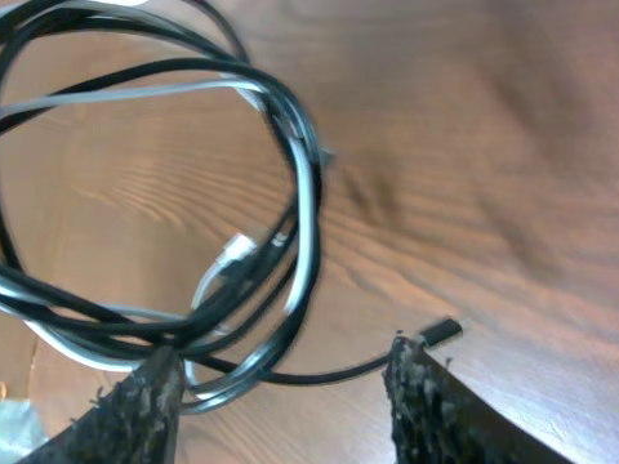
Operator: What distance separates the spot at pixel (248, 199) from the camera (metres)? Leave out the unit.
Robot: 0.410
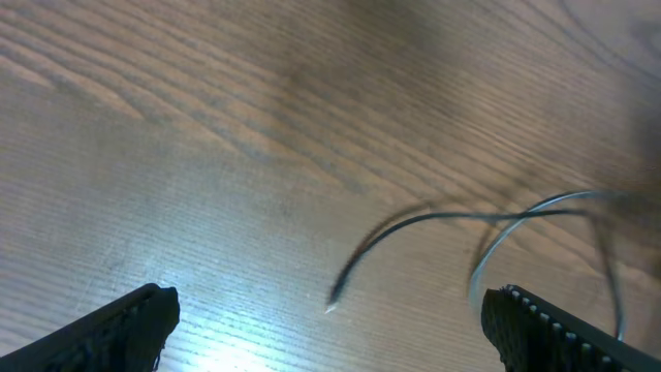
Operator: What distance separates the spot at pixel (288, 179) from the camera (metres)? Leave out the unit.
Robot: 0.268
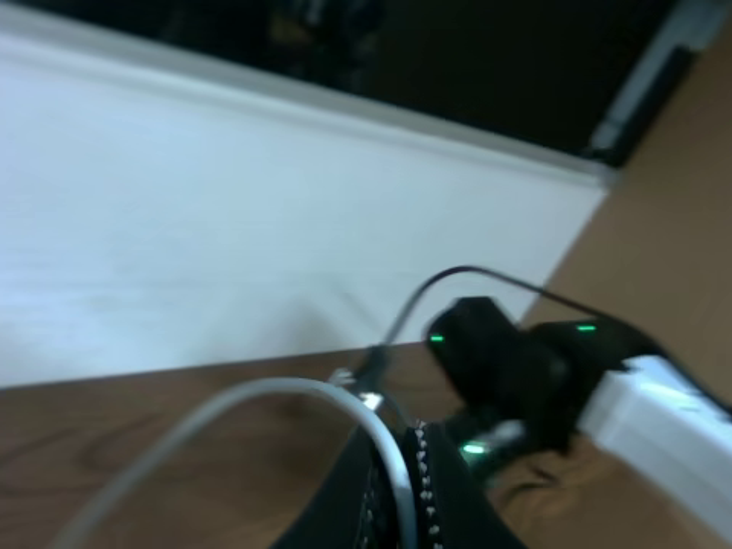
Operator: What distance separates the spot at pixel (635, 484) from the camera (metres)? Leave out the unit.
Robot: 0.811
